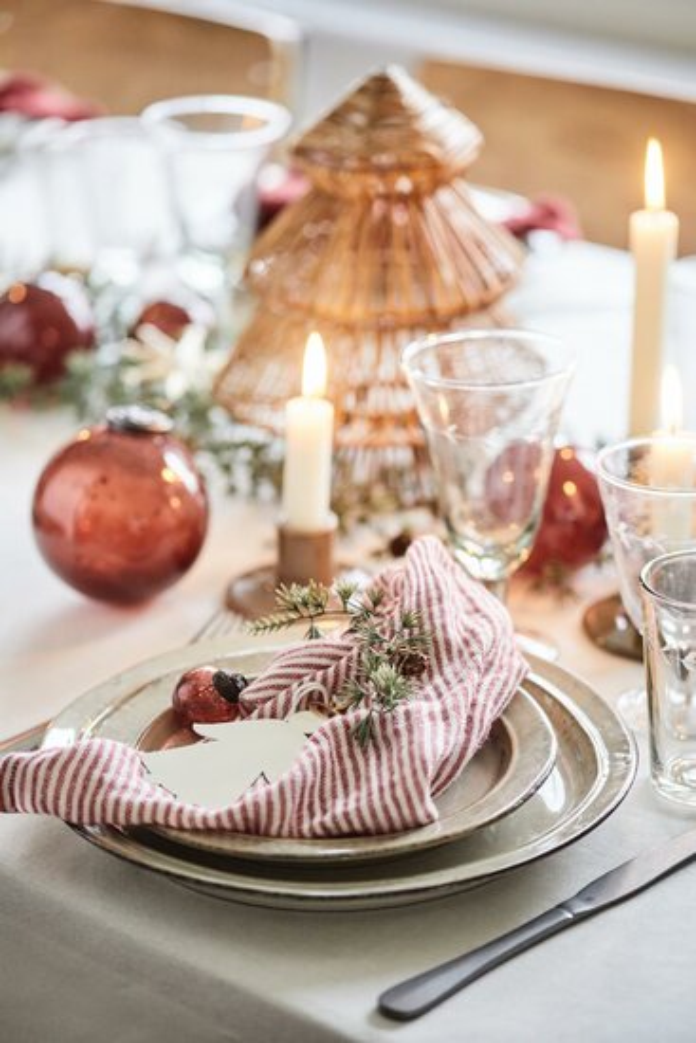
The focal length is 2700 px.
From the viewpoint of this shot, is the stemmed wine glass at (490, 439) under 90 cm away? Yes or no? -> no
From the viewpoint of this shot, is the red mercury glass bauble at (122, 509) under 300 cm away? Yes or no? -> yes
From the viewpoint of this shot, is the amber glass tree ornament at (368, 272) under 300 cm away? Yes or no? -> yes
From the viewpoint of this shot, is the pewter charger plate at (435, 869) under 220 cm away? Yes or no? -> yes
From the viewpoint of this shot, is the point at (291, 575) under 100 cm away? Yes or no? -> no
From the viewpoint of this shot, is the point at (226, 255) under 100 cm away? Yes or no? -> no
